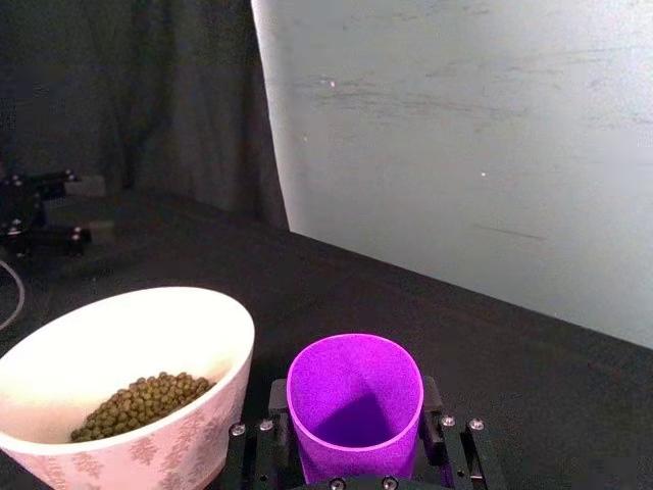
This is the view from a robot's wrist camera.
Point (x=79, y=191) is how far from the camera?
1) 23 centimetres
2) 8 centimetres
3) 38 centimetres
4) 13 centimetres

3)

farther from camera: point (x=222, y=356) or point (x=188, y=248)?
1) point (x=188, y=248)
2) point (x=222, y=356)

1)

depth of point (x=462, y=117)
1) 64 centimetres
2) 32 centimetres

1)

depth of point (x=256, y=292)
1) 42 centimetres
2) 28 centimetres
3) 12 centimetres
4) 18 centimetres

1)

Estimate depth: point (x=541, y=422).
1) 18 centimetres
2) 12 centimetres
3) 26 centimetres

3)

